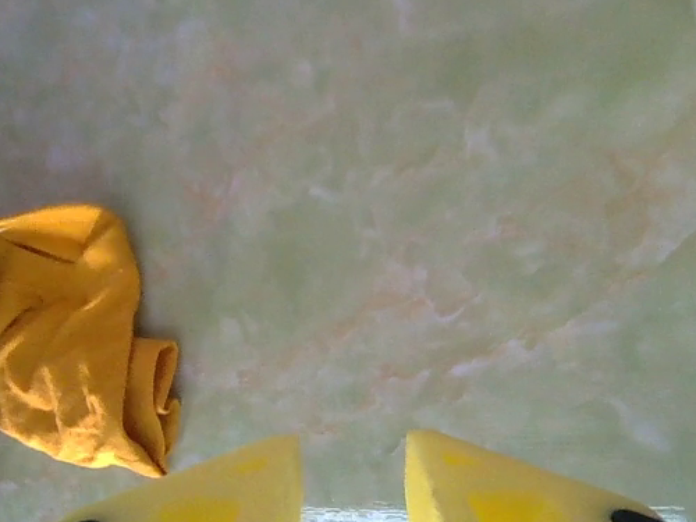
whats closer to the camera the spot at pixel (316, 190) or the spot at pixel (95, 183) spot at pixel (316, 190)
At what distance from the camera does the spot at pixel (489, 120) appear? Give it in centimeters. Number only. 23.7
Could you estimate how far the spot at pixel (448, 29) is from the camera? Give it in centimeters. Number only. 24.2
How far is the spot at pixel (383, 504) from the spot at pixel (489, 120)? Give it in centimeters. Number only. 18.5
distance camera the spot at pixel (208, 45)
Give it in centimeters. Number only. 29.1
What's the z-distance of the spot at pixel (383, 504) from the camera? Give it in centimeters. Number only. 26.0
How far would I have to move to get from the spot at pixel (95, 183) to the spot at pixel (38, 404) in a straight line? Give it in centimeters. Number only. 13.3
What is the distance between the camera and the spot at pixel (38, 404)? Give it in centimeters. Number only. 31.2
